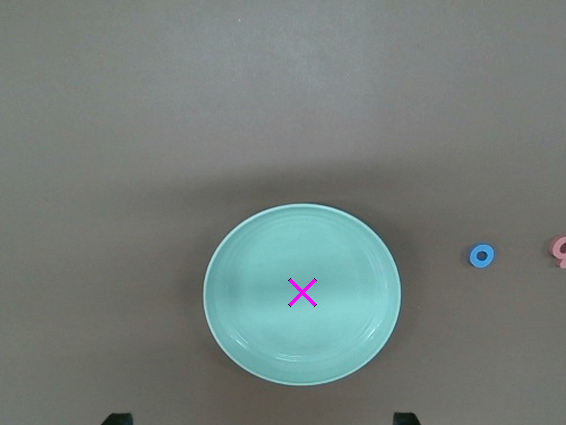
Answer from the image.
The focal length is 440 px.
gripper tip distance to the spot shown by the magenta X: 298 mm
